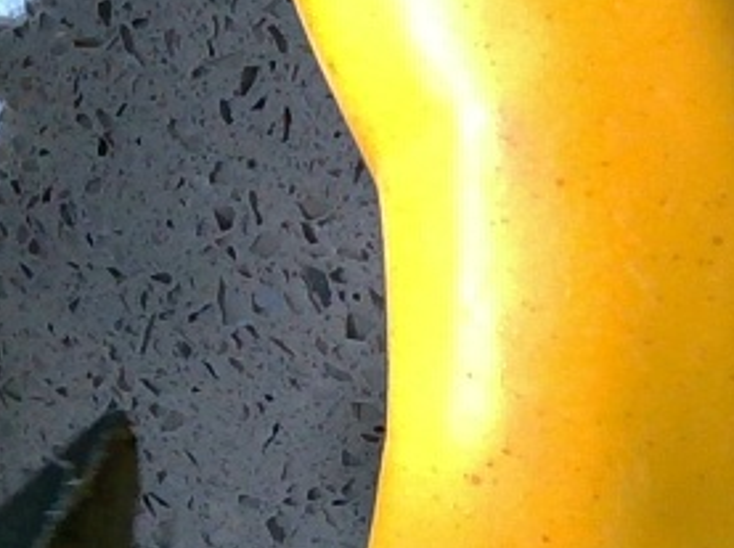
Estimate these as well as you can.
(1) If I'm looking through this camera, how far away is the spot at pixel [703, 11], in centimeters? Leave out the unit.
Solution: 7
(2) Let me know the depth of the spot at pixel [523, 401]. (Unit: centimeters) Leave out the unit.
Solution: 7
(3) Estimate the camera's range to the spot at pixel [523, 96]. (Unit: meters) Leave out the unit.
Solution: 0.07
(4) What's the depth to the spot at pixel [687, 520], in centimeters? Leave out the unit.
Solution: 7
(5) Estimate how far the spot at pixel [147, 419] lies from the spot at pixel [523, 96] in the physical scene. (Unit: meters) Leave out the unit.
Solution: 0.07
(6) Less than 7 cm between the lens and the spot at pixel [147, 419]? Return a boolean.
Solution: false
